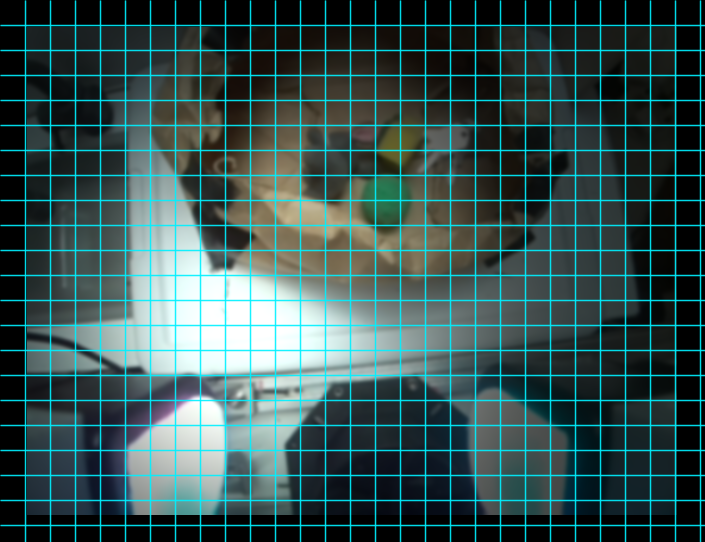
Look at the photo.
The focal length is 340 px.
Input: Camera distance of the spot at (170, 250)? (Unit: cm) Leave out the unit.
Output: 29.7
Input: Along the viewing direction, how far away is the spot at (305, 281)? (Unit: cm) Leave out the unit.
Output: 29.4
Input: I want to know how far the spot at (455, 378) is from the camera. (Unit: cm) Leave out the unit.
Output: 28.9
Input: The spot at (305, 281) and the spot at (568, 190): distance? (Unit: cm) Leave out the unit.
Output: 26.0
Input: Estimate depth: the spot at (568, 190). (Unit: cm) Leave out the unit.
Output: 30.1
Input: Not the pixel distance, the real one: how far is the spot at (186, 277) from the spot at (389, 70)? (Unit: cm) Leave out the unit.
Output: 26.4
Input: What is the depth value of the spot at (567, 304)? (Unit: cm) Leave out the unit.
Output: 29.5
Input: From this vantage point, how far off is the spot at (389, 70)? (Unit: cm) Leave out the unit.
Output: 30.1
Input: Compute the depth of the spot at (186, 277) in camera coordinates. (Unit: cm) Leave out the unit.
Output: 29.5
